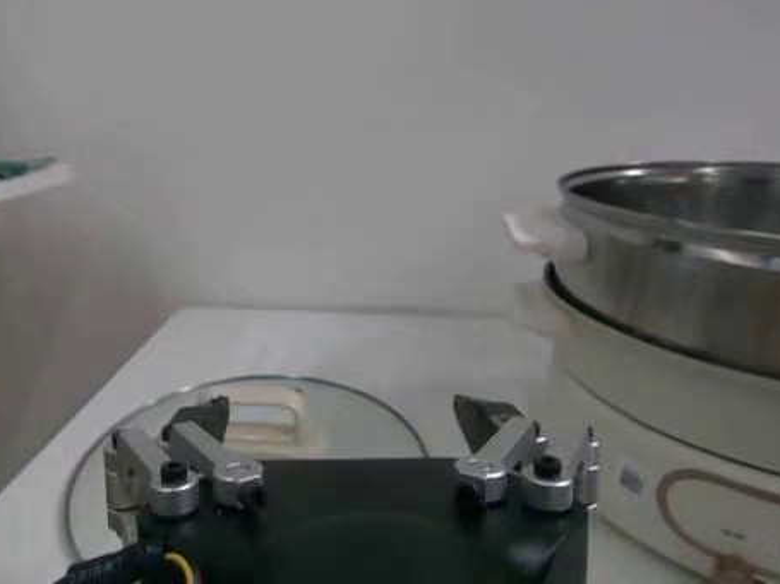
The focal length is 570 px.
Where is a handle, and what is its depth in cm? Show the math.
Location: (542, 232)
Endpoints: (510, 236), (585, 236)
Span in pixels = 585 - 510 = 75 px
True span ≈ 4.7 cm
Depth = focal length · true span / span in pixels = 570 · 4.7 / 75 = 35.7 cm
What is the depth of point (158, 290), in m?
0.80
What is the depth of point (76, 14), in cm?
69.3
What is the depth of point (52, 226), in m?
0.79
